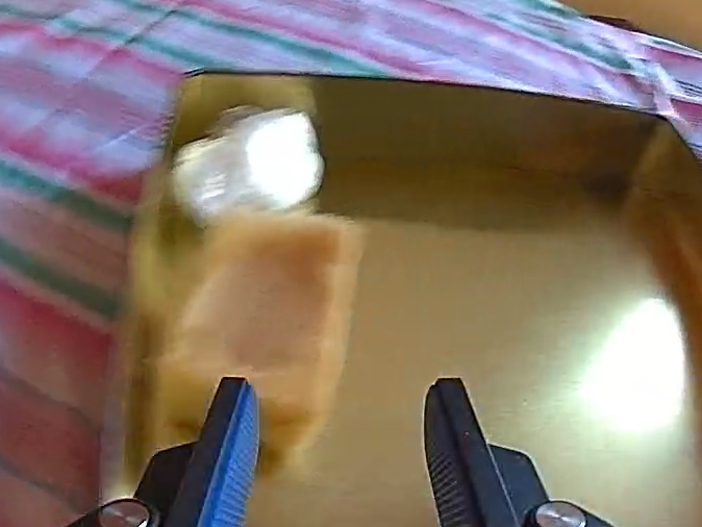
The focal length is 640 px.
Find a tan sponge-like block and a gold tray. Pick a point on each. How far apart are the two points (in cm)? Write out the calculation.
Tan sponge-like block: pixel (264, 314), depth: about 21.3 cm
Gold tray: pixel (553, 252), depth: about 31.3 cm
Offset across the image: about 13.4 cm
Depth offset = 31.3 - 21.3 = 10.0 cm
Straight-line distance = sqrt(offset across the image^2 + depth offset^2) = sqrt(13.4^2 + 10.0^2) = 16.7 cm
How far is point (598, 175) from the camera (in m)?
0.35
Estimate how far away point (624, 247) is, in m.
0.32
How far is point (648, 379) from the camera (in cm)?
26.7
